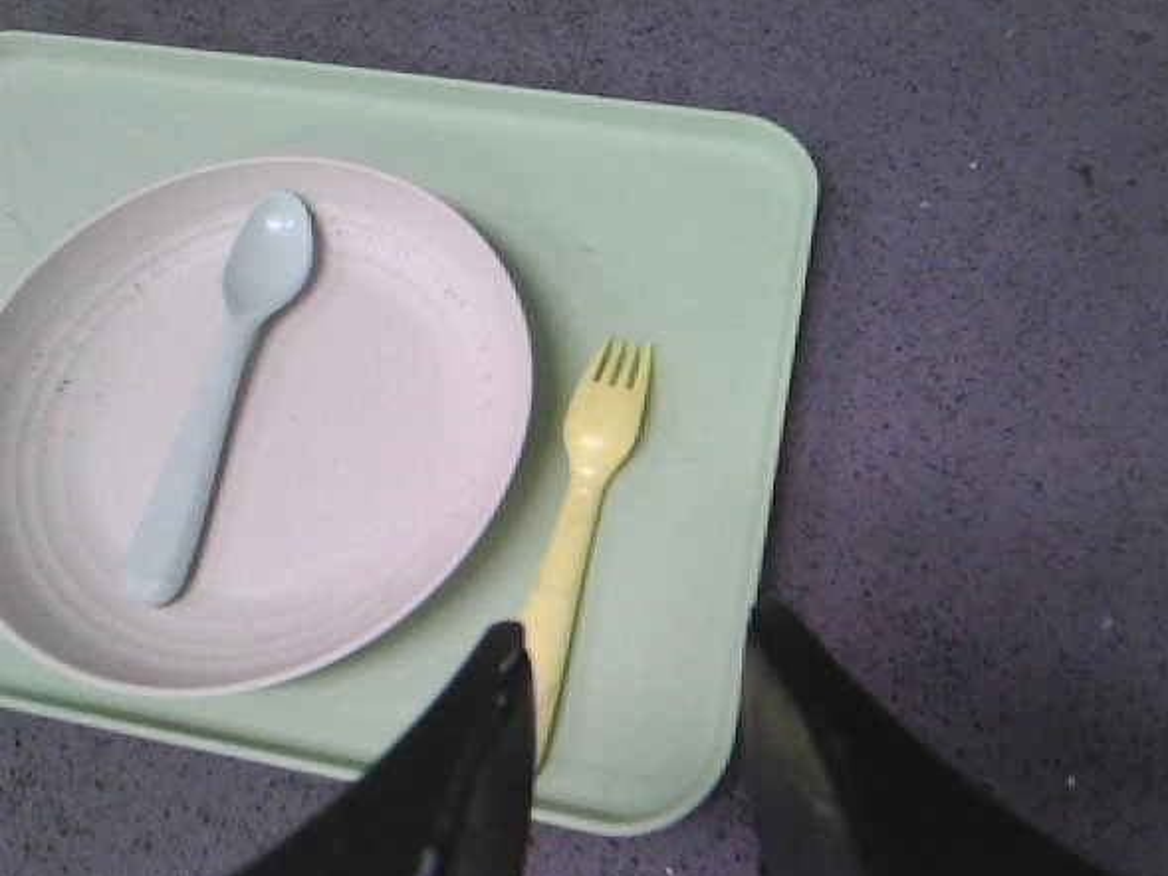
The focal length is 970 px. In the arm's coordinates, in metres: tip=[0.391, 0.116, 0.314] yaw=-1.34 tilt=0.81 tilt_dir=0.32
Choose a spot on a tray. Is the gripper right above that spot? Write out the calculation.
Tray: pixel (641, 222)
Where the gripper would land: (721, 811)
Offset right in the picture ≈ -0.017 m
Offset up in the picture ≈ 0.212 m
Picture right, in the arm's axes = (cos(yaw), sin(yaw)) = (cos(-1.34), sin(-1.34)) = (0.229, -0.973)
Picture up, in the arm's axes = (-sin(yaw), cos(yaw)) = (0.973, 0.229)
Move = offset right × picture right + offset up × picture up = -0.017 × (0.229, -0.973) + 0.212 × (0.973, 0.229) = (0.202, 0.065) m
Target = tip + move = (0.391, 0.116) + (0.202, 0.065) = (0.593, 0.181) m
Length of the move = √(0.202² + 0.065²) = 0.212 m
Lined up (within 0.02 m)? 0.212 ≥ 0.02, so no
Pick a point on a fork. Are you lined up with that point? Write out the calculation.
Fork: pixel (605, 407)
Where the gripper would land: (721, 811)
Offset right in the picture ≈ -0.032 m
Offset up in the picture ≈ 0.131 m
Picture right, in the arm's axes = (cos(yaw), sin(yaw)) = (cos(-1.34), sin(-1.34)) = (0.229, -0.973)
Picture up, in the arm's axes = (-sin(yaw), cos(yaw)) = (0.973, 0.229)
Move = offset right × picture right + offset up × picture up = -0.032 × (0.229, -0.973) + 0.131 × (0.973, 0.229) = (0.120, 0.061) m
Target = tip + move = (0.391, 0.116) + (0.120, 0.061) = (0.511, 0.177) m
Length of the move = √(0.120² + 0.061²) = 0.135 m
Lined up (within 0.02 m)? 0.135 ≥ 0.02, so no
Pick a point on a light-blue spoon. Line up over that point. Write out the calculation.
Light-blue spoon: pixel (270, 258)
Where the gripper would land: (721, 811)
Offset right in the picture ≈ -0.158 m
Offset up in the picture ≈ 0.197 m
Picture right, in the arm's axes = (cos(yaw), sin(yaw)) = (cos(-1.34), sin(-1.34)) = (0.229, -0.973)
Picture up, in the arm's axes = (-sin(yaw), cos(yaw)) = (0.973, 0.229)
Move = offset right × picture right + offset up × picture up = -0.158 × (0.229, -0.973) + 0.197 × (0.973, 0.229) = (0.155, 0.199) m
Target = tip + move = (0.391, 0.116) + (0.155, 0.199) = (0.546, 0.315) m
Length of the move = √(0.155² + 0.199²) = 0.252 m
Lined up already (within 0.02 m)? 0.252 ≥ 0.02, so no
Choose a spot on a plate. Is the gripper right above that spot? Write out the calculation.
Plate: pixel (381, 423)
Where the gripper would land: (721, 811)
Offset right in the picture ≈ -0.113 m
Offset up in the picture ≈ 0.131 m
Picture right, in the arm's axes = (cos(yaw), sin(yaw)) = (cos(-1.34), sin(-1.34)) = (0.229, -0.973)
Picture up, in the arm's axes = (-sin(yaw), cos(yaw)) = (0.973, 0.229)
Move = offset right × picture right + offset up × picture up = -0.113 × (0.229, -0.973) + 0.131 × (0.973, 0.229) = (0.102, 0.140) m
Target = tip + move = (0.391, 0.116) + (0.102, 0.140) = (0.493, 0.256) m
Length of the move = √(0.102² + 0.140²) = 0.173 m
Lined up (within 0.02 m)? 0.173 ≥ 0.02, so no
